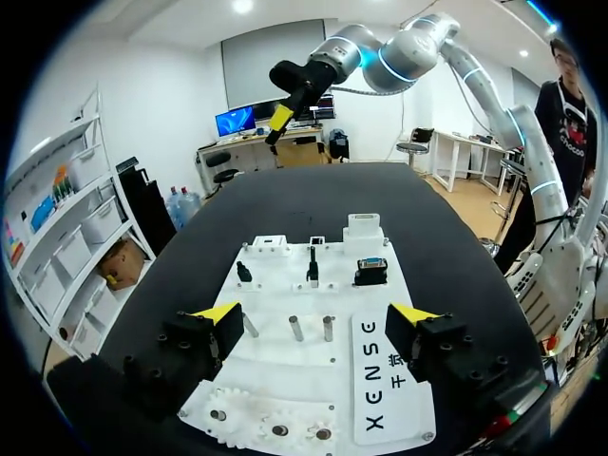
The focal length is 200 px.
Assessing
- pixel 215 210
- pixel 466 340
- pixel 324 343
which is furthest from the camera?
pixel 215 210

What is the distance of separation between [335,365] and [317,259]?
0.525 feet

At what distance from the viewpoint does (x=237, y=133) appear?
264.6cm

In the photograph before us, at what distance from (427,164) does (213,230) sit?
2.87 meters

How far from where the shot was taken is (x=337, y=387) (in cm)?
14.1

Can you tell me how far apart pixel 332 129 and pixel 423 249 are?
9.294ft

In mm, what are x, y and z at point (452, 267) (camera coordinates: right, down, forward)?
(213, 54, 249)

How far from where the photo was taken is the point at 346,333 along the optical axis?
0.19 m

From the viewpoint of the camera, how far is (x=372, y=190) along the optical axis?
504 mm

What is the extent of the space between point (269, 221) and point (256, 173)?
0.43m

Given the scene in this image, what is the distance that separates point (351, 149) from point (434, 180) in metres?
1.32

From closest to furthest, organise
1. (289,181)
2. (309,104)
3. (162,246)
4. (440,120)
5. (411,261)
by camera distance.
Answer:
(411,261)
(309,104)
(289,181)
(162,246)
(440,120)

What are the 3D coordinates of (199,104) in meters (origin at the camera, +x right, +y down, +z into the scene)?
(-1.627, -1.826, 2.072)

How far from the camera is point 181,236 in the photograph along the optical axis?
407 millimetres

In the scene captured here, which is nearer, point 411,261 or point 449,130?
point 411,261

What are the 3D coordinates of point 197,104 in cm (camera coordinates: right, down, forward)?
(-163.1, -178.6, 203.7)

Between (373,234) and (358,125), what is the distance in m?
2.88

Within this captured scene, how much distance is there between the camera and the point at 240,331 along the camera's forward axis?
104 millimetres

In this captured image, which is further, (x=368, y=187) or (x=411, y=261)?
(x=368, y=187)

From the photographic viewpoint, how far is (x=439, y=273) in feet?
0.81

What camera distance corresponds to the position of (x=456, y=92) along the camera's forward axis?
5.447 ft

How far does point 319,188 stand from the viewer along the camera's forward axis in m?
0.55
